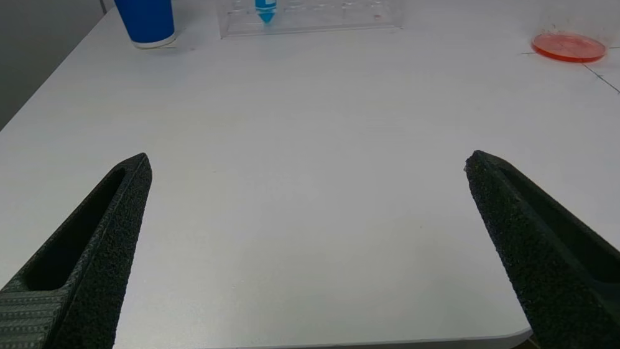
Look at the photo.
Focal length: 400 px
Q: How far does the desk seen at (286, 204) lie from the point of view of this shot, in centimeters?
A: Approximately 29.5 cm.
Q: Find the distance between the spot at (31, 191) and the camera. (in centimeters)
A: It's 30.9 cm away.
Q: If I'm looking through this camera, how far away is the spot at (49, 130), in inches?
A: 14.6 in from the camera.
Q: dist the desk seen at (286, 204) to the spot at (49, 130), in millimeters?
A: They're about 257 mm apart.
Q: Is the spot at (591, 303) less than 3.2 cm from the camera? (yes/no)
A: No
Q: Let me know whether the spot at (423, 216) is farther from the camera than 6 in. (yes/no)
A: Yes
